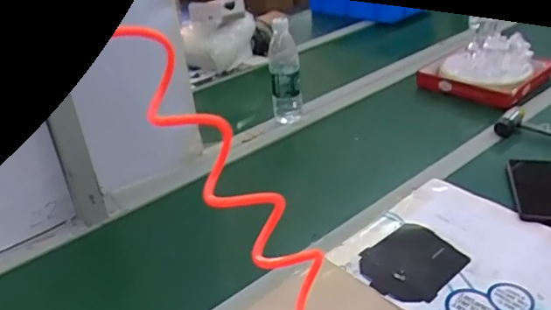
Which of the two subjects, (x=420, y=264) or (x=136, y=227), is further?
(x=136, y=227)

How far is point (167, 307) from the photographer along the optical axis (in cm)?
96.1

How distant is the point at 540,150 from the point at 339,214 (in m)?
0.469

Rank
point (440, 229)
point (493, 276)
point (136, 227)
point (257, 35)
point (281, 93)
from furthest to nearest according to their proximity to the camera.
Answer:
point (257, 35) > point (281, 93) > point (136, 227) > point (440, 229) > point (493, 276)

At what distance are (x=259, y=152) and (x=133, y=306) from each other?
16.55 inches

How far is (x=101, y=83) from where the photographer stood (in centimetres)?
117.9

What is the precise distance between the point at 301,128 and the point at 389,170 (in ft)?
0.723

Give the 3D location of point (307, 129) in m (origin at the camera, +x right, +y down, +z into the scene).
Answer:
(0.070, -0.057, 1.116)

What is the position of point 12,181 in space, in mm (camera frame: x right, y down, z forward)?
(-431, 44, 832)

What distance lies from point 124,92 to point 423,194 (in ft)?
2.260

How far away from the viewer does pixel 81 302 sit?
3.167ft

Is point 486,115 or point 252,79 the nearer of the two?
point 486,115

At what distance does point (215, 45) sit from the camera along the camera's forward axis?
4.600 feet

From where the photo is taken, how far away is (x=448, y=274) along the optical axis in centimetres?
69.5

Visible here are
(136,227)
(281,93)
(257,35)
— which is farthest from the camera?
(257,35)

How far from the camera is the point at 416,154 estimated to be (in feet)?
3.758

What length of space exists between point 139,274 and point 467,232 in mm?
574

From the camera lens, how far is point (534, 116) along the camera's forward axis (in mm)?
1008

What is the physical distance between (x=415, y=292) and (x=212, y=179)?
0.336m

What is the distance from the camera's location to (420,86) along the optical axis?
1280 mm

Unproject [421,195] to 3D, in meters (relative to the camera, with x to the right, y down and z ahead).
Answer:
(0.242, 0.067, 0.839)

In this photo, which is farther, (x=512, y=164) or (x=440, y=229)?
(x=512, y=164)

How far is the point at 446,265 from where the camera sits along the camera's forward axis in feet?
2.337
